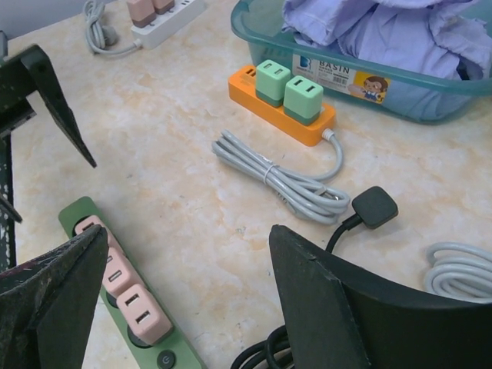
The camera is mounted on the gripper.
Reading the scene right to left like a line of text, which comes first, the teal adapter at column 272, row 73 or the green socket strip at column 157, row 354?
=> The teal adapter
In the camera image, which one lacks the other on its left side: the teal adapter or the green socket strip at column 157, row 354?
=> The green socket strip
